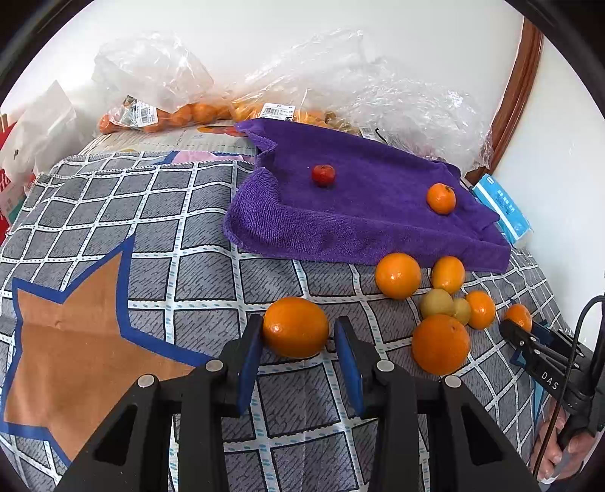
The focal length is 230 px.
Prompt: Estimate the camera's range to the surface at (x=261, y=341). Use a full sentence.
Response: The camera is separated from the surface at (x=261, y=341) by 4.3 inches.

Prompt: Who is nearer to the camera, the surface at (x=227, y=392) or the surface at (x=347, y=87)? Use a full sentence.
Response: Of the two, the surface at (x=227, y=392) and the surface at (x=347, y=87), the one nearest the camera is the surface at (x=227, y=392).

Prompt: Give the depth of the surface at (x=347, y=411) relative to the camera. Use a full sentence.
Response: The depth of the surface at (x=347, y=411) is 3.8 inches.

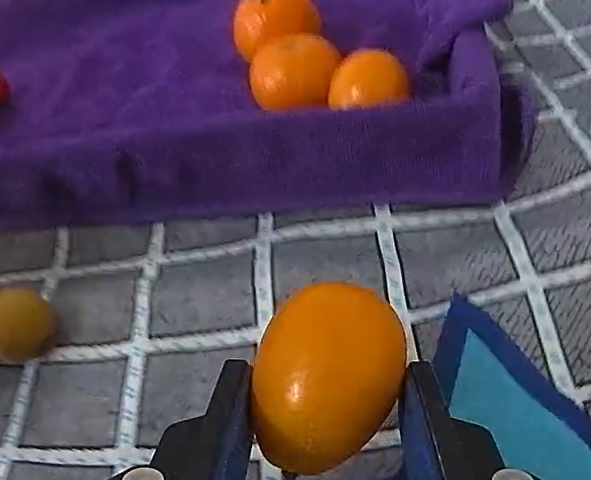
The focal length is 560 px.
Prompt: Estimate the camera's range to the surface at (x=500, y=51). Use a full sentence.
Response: The camera is separated from the surface at (x=500, y=51) by 10.0 inches.

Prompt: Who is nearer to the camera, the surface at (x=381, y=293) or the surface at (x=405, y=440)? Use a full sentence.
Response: Of the two, the surface at (x=381, y=293) and the surface at (x=405, y=440), the one nearest the camera is the surface at (x=405, y=440).

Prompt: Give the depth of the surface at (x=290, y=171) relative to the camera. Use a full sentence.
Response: The depth of the surface at (x=290, y=171) is 7.5 inches.

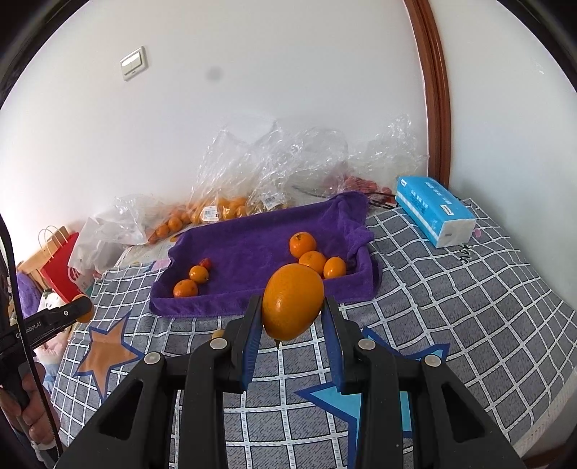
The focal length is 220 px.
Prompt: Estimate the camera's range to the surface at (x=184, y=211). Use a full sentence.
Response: The camera is separated from the surface at (x=184, y=211) by 22.1 inches.

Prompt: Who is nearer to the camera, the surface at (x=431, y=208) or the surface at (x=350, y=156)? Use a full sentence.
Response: Of the two, the surface at (x=431, y=208) and the surface at (x=350, y=156), the one nearest the camera is the surface at (x=431, y=208).

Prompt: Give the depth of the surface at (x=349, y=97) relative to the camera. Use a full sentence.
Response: The depth of the surface at (x=349, y=97) is 18.1 inches.

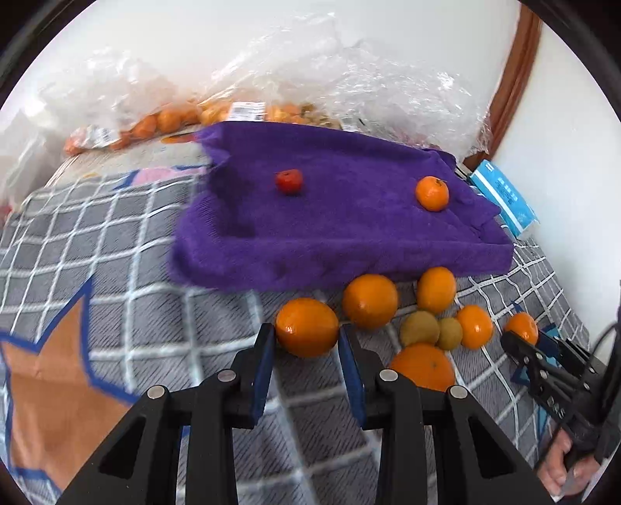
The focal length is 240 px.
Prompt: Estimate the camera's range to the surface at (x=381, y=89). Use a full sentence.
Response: The camera is separated from the surface at (x=381, y=89) by 11.0 inches.

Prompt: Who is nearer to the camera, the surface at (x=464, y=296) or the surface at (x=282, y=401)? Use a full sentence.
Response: Of the two, the surface at (x=464, y=296) and the surface at (x=282, y=401), the one nearest the camera is the surface at (x=282, y=401).

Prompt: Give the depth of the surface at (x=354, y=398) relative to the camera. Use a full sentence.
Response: The depth of the surface at (x=354, y=398) is 3.0 inches.

